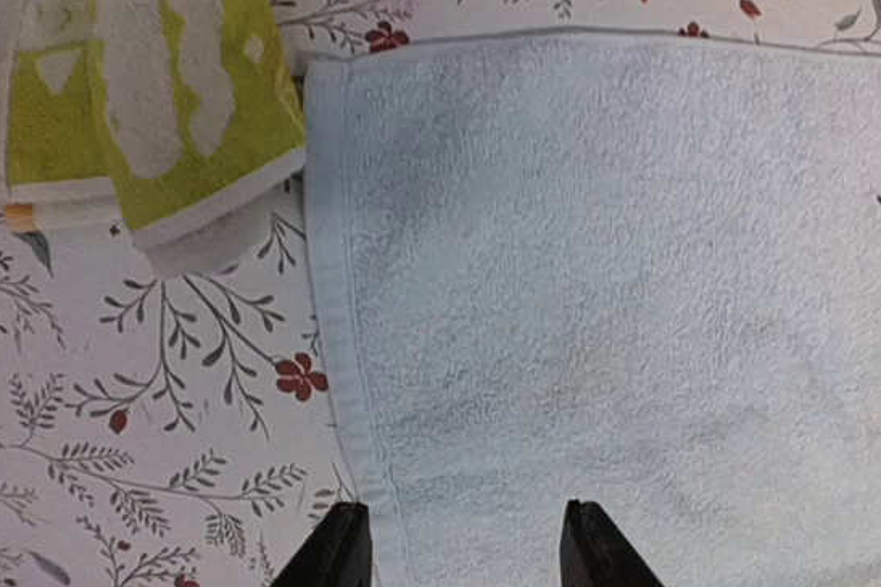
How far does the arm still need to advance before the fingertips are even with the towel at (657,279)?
0.122 m

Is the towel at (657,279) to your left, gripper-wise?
no

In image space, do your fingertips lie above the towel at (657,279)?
no

